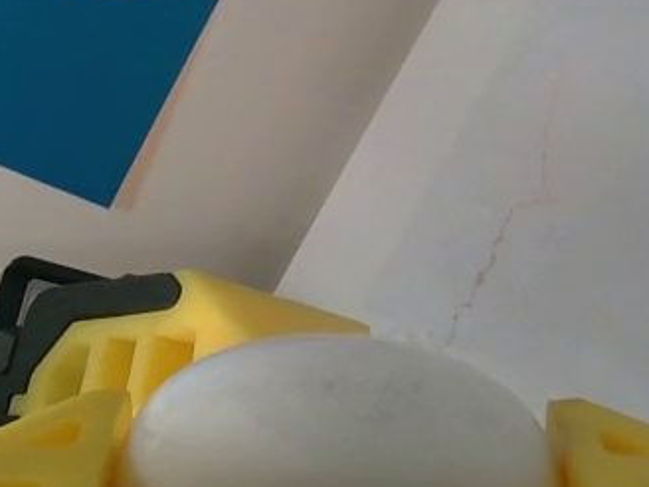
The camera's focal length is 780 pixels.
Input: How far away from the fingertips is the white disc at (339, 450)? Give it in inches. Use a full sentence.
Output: From the fingertips, the distance to the white disc at (339, 450) comes to 0.8 inches.
